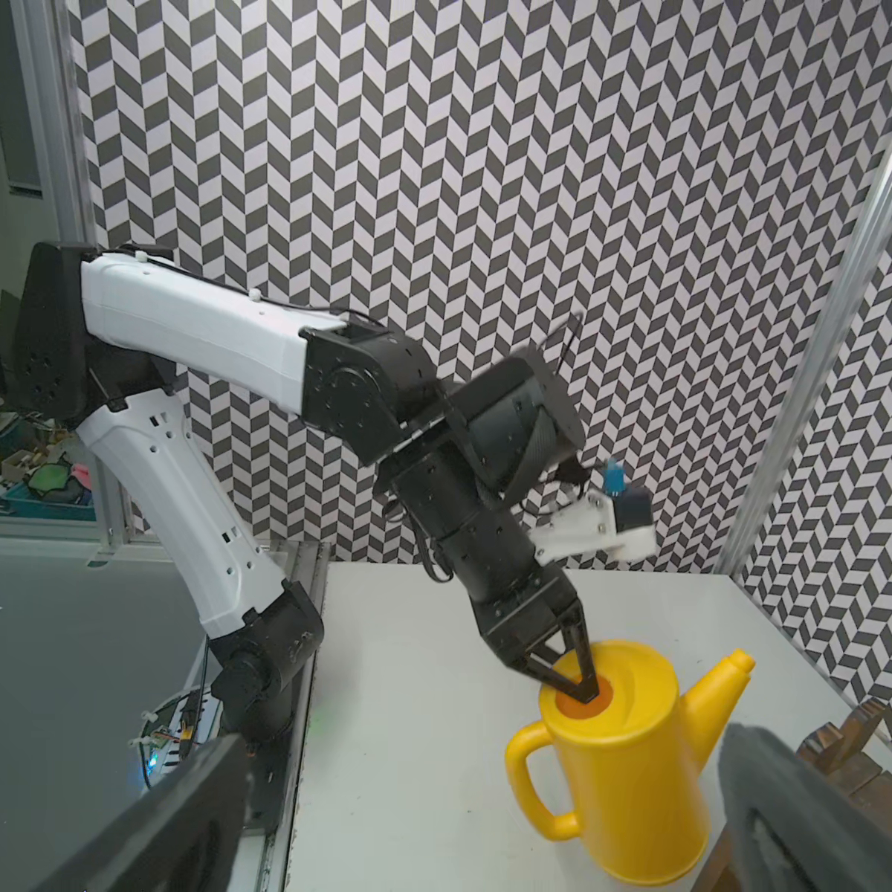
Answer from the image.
[INFO] end effector advance needed to reach the yellow watering can: 138 mm.
[INFO] the yellow watering can horizontal side vs hand: Right.
